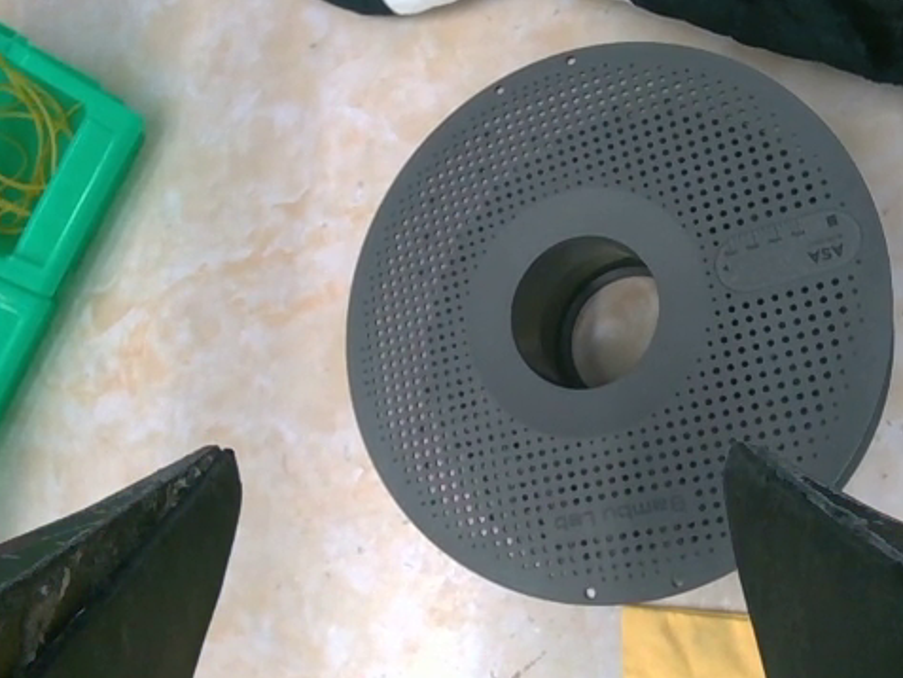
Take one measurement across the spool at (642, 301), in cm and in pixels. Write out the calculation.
True size ≈ 19.8 cm
Edge pixels: (394, 499), (842, 144)
Size in pixels = √((842 - 394)² + (499 - 144)²) = 572 px
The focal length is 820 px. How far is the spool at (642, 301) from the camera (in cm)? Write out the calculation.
Distance from the camera = focal length × true size / size in pixels = 820 × 19.8 / 572 = 28.4 cm
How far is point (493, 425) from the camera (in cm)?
29.6
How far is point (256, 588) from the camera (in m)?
0.413
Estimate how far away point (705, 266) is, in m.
0.271
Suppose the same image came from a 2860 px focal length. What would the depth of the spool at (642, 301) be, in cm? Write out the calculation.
Distance from the camera = focal length × true size / size in pixels = 2860 × 19.8 / 572 = 99.0 cm
